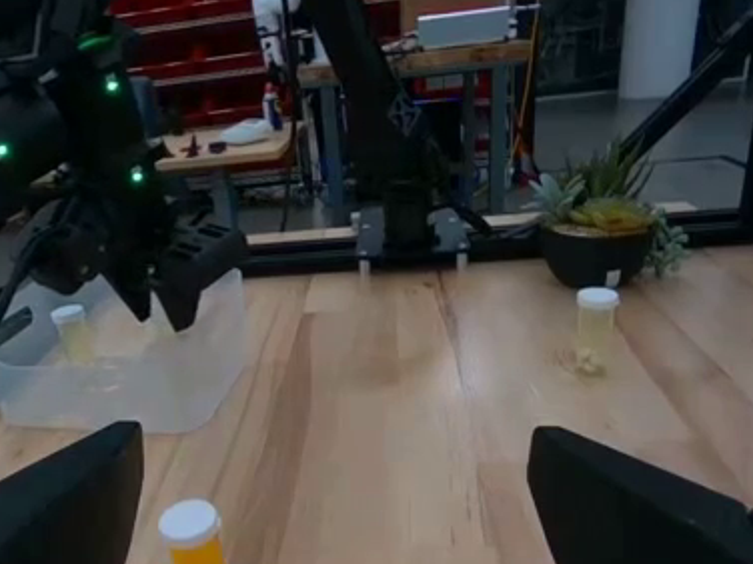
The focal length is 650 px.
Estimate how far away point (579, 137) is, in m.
4.266
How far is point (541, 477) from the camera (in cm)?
10.4
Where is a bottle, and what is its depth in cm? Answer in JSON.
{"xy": [191, 519], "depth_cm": 28.8}
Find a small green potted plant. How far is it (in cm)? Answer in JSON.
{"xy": [609, 239], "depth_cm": 58.3}
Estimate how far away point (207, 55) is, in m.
3.771
